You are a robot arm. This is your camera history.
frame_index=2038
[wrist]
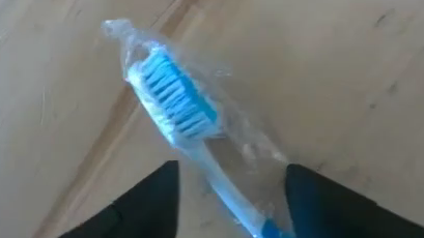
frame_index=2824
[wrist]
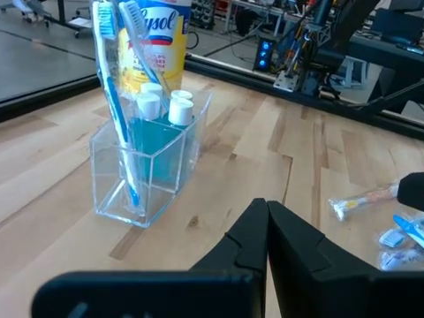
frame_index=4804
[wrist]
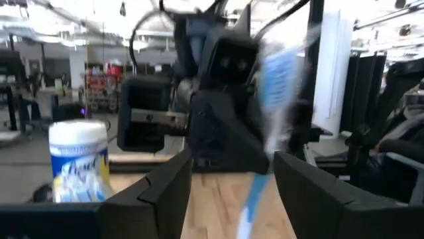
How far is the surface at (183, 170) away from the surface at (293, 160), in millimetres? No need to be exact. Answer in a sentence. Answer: The surface at (293, 160) lies at a distance from the surface at (183, 170) of about 47 millimeters.
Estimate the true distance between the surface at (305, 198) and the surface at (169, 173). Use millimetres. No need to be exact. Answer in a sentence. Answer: As the crow flies, the surface at (305, 198) to the surface at (169, 173) is 50 millimeters.
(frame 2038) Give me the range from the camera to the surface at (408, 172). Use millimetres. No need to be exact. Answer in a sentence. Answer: Looking through the camera, the surface at (408, 172) is about 107 millimeters away.
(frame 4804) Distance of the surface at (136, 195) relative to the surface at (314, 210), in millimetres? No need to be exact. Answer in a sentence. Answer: From the surface at (314, 210) to the surface at (136, 195) it is 58 millimeters.
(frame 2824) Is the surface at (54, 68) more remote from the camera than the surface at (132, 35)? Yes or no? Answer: yes
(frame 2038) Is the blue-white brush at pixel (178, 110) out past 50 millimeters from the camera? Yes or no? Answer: yes
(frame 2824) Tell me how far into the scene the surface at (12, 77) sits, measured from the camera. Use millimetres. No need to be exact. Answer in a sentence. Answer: From where the picture was taken, the surface at (12, 77) is about 2660 millimeters away.
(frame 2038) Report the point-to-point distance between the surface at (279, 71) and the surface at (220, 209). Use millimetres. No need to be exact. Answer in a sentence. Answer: The surface at (279, 71) and the surface at (220, 209) are 50 millimeters apart.
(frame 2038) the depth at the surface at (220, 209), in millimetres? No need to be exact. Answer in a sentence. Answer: The distance from the camera to the surface at (220, 209) is 115 millimeters.
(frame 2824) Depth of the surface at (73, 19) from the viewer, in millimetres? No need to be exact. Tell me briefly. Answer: The depth at the surface at (73, 19) is 3914 millimeters.
